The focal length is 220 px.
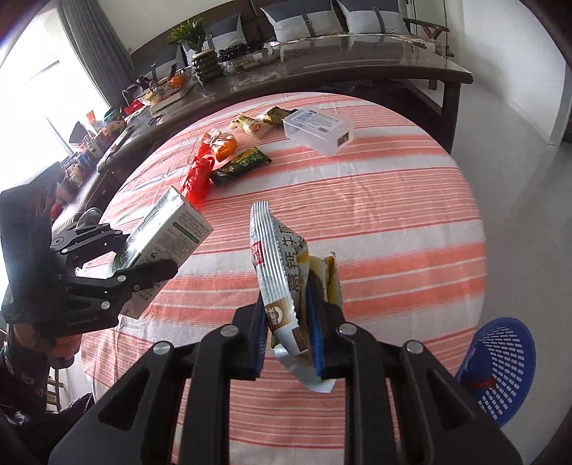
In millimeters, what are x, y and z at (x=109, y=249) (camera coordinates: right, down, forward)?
(-170, 13, 163)

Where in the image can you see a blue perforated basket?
[500, 371]

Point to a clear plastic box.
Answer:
(317, 130)

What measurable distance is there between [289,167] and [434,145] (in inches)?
8.65

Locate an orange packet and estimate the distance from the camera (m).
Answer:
(222, 145), 0.298 m

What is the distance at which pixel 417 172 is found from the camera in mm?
228

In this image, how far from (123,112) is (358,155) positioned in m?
2.050

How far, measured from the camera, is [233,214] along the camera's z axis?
0.860 ft

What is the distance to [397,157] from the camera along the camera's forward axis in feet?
0.818

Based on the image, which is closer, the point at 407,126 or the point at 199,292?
the point at 199,292

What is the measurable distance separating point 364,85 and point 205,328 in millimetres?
995

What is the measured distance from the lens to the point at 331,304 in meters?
0.096

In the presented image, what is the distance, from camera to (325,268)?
138mm

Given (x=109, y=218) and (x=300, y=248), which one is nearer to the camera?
(x=300, y=248)

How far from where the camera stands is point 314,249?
20.9 cm

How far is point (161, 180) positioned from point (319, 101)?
0.350 meters

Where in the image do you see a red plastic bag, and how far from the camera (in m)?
[197, 175], 0.267 m

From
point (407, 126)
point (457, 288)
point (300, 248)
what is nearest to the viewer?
point (300, 248)

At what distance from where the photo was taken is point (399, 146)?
0.851ft

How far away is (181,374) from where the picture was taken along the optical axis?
0.211 feet

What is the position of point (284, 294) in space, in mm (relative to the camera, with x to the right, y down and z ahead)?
(0, 26, 95)

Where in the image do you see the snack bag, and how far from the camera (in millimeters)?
[282, 283], 99 millimeters

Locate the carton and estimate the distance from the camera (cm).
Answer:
[168, 229], 15.0 cm
